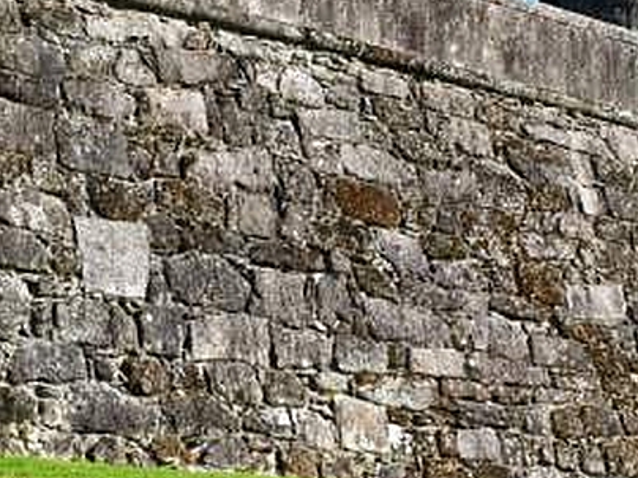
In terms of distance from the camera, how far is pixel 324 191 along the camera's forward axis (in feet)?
40.9

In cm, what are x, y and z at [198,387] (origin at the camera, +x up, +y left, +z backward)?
(-85, 69, -1138)

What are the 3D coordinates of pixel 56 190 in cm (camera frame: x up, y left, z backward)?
(27, 145, -1110)

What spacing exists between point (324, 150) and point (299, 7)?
3.13 feet

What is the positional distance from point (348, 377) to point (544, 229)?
7.85ft

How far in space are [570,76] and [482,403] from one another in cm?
295

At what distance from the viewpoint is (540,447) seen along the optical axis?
43.1 ft

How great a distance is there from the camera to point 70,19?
11.5 meters

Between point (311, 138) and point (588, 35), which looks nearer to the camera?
point (311, 138)

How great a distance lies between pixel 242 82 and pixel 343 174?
0.90 metres

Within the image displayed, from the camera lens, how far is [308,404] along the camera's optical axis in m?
11.9

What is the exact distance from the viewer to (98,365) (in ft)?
36.0

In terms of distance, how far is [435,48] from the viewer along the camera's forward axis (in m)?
13.6

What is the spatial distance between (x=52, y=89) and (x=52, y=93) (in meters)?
0.03

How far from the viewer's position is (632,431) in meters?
13.8

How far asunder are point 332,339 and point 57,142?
2130 mm

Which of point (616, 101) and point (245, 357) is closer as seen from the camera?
point (245, 357)

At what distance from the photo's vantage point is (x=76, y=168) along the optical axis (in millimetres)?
11233

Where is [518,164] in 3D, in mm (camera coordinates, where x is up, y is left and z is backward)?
(521, -1399, -13880)

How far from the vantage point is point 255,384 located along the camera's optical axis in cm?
1163

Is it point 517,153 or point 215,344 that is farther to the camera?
point 517,153
